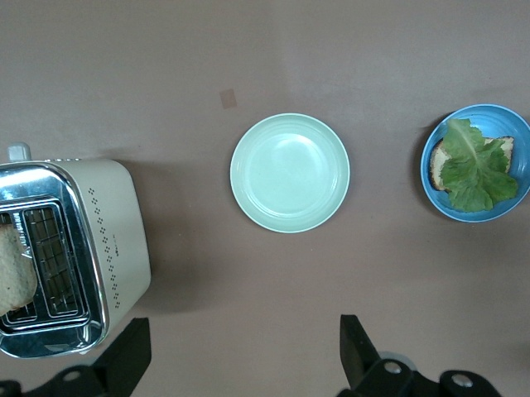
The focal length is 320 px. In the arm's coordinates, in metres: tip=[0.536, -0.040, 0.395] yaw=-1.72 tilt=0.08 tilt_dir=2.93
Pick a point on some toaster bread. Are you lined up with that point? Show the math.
Toaster bread: at (17, 270)
Spot straight below the gripper: (262, 200)
Error right in the image ≈ -0.298 m
Error up in the image ≈ -0.051 m
Image right, in the arm's axes = (cos(yaw), sin(yaw)) = (cos(-1.72), sin(-1.72)) = (-0.149, -0.989)
Image up, in the arm's axes = (-sin(yaw), cos(yaw)) = (0.989, -0.149)
Move = error right · image right + error up · image up = -0.298 · (-0.149, -0.989) + (-0.051) · (0.989, -0.149) = (-0.006, 0.302) m
New position = tip + move = (0.536, -0.040) + (-0.006, 0.302) = (0.530, 0.262) m
Distance to move = √((-0.006)² + 0.302²) = 0.302 m
Lined up (within 0.02 m)? 0.302 ≥ 0.02, so no
